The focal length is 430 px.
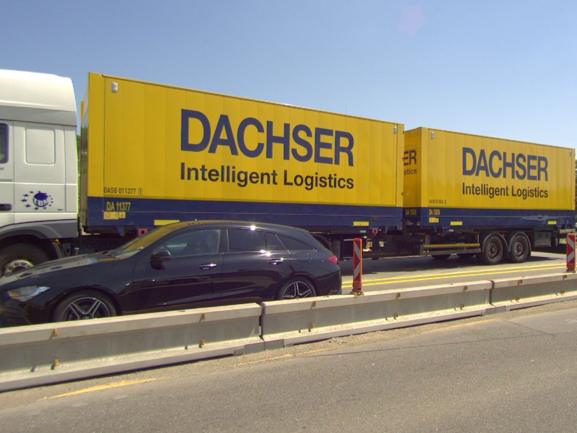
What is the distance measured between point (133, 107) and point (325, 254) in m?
5.08

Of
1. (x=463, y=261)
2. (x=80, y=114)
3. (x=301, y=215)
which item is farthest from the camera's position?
(x=463, y=261)

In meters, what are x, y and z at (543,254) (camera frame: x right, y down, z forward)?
(9.78, 1.42, 16.02)

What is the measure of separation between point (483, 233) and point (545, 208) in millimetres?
3502

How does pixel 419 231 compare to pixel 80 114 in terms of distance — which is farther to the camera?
pixel 419 231

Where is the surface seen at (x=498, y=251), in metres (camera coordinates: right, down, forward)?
(6.97, 1.10, 13.86)

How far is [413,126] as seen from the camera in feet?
39.1

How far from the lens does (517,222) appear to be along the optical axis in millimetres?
14225

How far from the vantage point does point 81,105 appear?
7843mm

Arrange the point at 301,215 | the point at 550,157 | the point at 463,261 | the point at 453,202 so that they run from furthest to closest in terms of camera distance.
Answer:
the point at 550,157, the point at 463,261, the point at 453,202, the point at 301,215

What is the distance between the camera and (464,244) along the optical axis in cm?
1300

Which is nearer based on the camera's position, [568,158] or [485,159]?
[485,159]

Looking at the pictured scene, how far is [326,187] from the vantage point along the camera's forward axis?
413 inches

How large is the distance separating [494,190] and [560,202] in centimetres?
376

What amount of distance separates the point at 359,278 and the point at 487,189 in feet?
31.6

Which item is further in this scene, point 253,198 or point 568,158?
point 568,158

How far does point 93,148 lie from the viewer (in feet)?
26.2

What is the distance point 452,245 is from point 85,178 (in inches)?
405

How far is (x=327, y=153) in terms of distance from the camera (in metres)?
10.5

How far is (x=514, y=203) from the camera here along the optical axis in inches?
546

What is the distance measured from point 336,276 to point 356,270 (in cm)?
31

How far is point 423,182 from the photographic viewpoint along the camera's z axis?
12419 mm

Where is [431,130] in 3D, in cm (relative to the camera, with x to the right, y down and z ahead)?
(414, -240, 1223)
